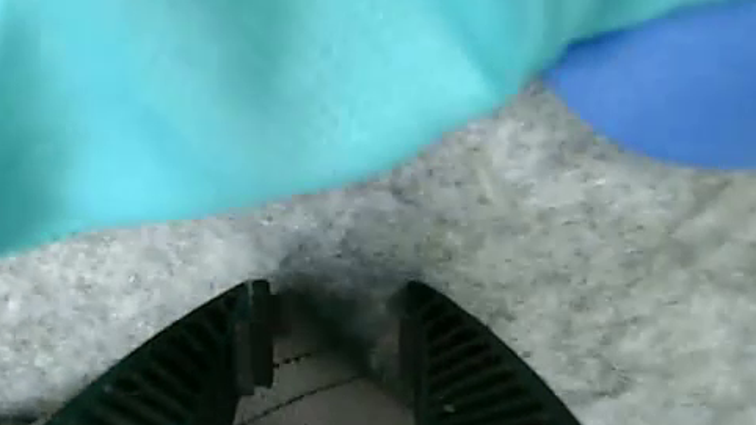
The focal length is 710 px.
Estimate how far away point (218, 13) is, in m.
0.094
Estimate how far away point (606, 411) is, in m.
0.155
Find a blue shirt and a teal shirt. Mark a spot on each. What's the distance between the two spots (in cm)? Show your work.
Blue shirt: pixel (694, 85), depth ≈ 9.7 cm
Teal shirt: pixel (206, 7), depth ≈ 9.4 cm
Gap across the image ≈ 6.7 cm
Depth gap = 9.7 - 9.4 = 0.3 cm
Distance = sqrt(gap across the image^2 + depth gap^2) = sqrt(6.7^2 + 0.3^2) = 6.7 cm
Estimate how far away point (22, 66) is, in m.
0.100
